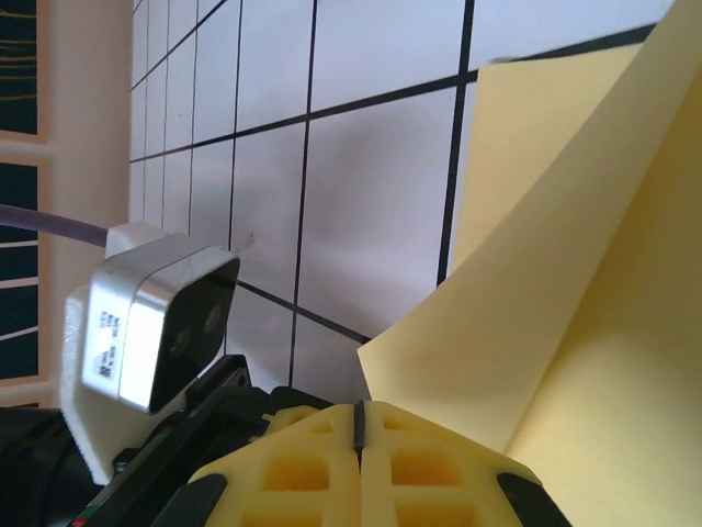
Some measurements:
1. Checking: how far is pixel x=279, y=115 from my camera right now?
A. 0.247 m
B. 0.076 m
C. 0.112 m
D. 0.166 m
A. 0.247 m
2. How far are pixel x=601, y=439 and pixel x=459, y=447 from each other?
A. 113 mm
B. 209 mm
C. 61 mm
C. 61 mm
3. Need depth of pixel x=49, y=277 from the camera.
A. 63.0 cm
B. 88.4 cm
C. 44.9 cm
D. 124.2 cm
A. 63.0 cm
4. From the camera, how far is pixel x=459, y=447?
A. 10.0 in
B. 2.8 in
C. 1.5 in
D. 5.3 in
B. 2.8 in
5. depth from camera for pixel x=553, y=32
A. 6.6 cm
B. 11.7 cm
B. 11.7 cm
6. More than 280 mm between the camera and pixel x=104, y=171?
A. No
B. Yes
B. Yes
